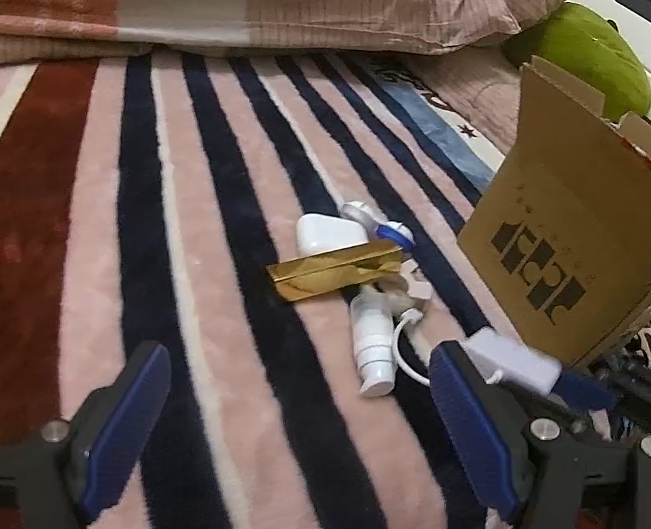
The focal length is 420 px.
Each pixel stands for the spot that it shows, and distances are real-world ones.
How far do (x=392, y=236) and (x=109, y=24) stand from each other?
0.387 meters

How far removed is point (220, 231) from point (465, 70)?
556 mm

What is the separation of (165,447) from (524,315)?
26.0 centimetres

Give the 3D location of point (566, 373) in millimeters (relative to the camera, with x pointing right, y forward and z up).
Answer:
(123, 180, -57)

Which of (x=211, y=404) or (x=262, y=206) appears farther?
(x=262, y=206)

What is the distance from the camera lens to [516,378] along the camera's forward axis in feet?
0.584

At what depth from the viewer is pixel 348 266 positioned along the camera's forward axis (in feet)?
0.836

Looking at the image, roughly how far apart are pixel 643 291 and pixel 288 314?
0.222 metres

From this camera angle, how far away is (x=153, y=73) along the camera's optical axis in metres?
0.403

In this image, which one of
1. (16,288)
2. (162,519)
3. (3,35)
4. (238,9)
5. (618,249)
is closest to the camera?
(162,519)

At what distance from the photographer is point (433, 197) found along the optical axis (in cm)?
39.5

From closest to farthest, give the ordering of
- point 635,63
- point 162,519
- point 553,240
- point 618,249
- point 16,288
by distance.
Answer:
1. point 162,519
2. point 16,288
3. point 618,249
4. point 553,240
5. point 635,63

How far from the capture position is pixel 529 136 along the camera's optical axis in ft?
0.851

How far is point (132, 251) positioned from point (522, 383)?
223 mm

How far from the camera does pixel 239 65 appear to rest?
493 mm

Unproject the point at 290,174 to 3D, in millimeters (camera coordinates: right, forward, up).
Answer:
(-29, 340, 75)

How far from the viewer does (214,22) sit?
0.424 m

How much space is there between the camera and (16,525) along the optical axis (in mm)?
108

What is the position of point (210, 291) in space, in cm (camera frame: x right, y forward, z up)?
(-6.5, 23.0, -1.6)

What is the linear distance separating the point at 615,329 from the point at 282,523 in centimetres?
22.9

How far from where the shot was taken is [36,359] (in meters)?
0.157

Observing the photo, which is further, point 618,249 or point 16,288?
point 618,249
